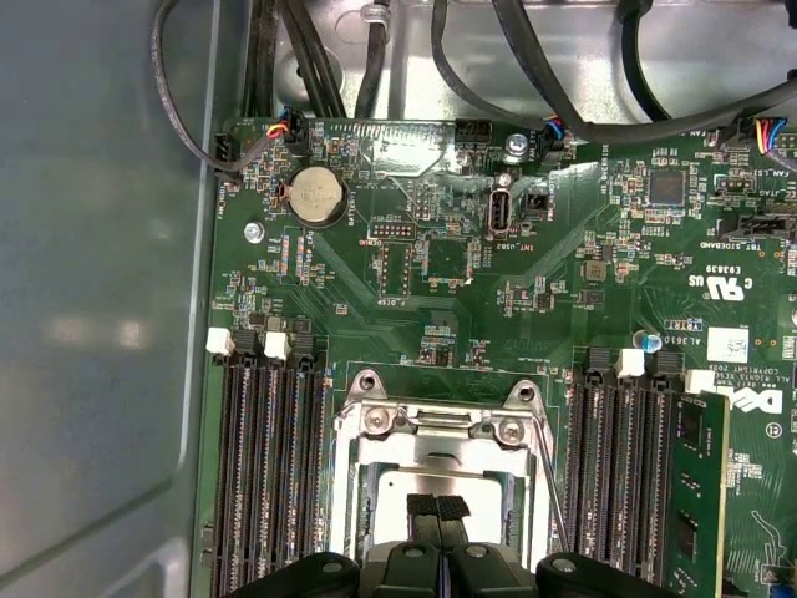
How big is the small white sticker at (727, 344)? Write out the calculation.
True size ≈ 1.3 cm
Edge pixels: (707, 344), (748, 346)
Apparent size = sqrt((748 - 707)^2 + (346 - 344)^2) = 41 px
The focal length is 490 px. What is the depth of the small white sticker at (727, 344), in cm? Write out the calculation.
Distance from the camera = focal length * true size / apparent size = 490 * 1.3 / 41 = 15.5 cm
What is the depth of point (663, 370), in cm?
15.0
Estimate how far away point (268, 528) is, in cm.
17.8
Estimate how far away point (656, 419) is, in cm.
16.4
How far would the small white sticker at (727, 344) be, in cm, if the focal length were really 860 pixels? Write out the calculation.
Distance from the camera = focal length * true size / apparent size = 860 * 1.3 / 41 = 27.3 cm
